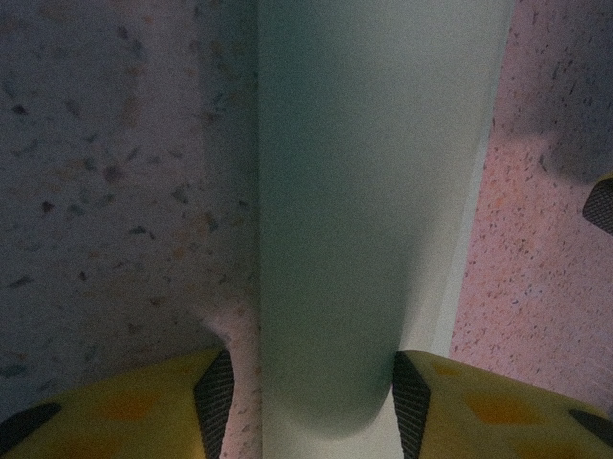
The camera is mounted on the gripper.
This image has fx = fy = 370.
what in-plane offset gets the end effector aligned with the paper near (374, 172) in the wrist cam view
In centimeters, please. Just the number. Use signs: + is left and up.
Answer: (-1.4, +4.6)
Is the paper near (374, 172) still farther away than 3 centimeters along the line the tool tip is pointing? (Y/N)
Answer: N
